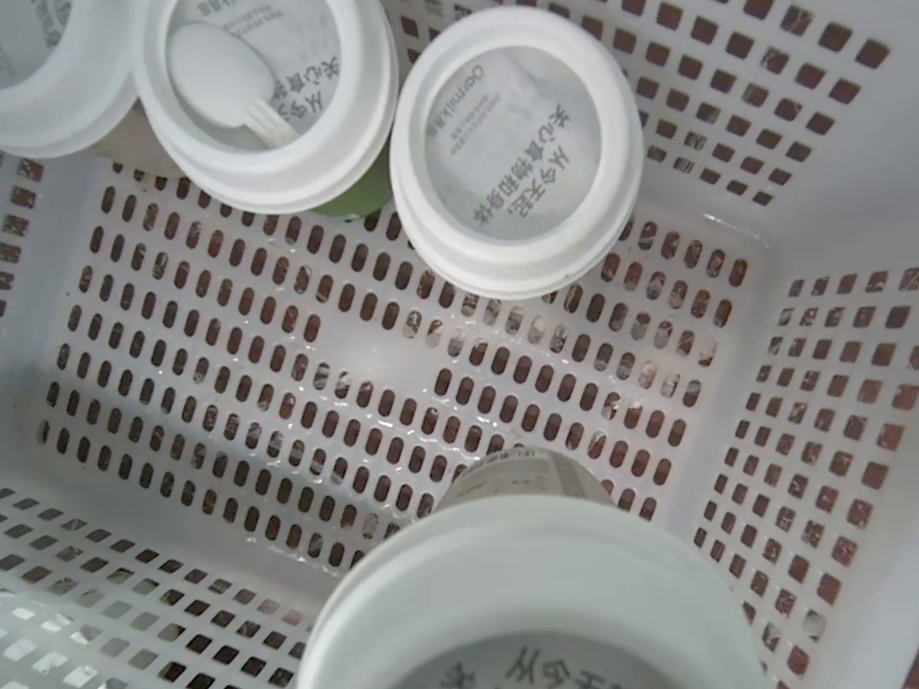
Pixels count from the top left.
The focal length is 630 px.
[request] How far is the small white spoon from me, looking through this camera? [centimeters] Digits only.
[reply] 18
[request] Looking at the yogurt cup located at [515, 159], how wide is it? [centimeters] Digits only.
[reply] 7
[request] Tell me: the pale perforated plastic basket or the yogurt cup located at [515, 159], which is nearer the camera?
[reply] yogurt cup
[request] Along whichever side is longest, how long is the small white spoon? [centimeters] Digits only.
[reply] 4
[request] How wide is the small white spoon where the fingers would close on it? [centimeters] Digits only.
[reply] 2
